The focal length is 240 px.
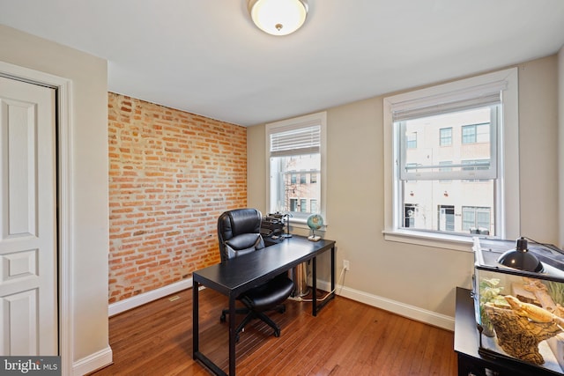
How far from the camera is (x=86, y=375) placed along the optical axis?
174cm

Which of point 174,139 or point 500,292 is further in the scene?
point 174,139

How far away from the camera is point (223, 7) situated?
1.35 meters

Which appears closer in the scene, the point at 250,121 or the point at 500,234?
the point at 500,234

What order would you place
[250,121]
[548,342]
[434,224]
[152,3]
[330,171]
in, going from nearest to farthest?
[548,342] → [152,3] → [434,224] → [330,171] → [250,121]

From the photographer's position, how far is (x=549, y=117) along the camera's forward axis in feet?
6.03

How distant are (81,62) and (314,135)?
8.17ft

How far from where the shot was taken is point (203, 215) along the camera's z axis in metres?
3.39

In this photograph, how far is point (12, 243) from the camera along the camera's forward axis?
5.02 feet

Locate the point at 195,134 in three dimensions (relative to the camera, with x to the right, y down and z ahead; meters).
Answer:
(-1.22, -0.75, 3.30)

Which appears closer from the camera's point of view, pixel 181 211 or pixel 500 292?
pixel 500 292

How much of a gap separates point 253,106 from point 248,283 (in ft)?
7.14

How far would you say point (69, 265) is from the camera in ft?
5.56

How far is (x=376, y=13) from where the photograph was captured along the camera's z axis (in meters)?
1.39

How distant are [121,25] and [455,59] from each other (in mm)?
2453

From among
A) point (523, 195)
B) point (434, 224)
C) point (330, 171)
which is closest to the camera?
point (523, 195)

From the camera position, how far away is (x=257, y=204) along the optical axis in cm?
392

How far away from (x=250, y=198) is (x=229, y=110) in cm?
150

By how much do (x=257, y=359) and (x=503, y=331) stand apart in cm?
164

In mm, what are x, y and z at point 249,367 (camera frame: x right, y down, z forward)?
(-247, 1383, 1811)

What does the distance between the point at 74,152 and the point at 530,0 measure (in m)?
3.01

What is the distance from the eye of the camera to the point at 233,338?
161 centimetres

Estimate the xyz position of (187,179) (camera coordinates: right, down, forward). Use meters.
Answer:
(-1.29, -0.12, 3.21)
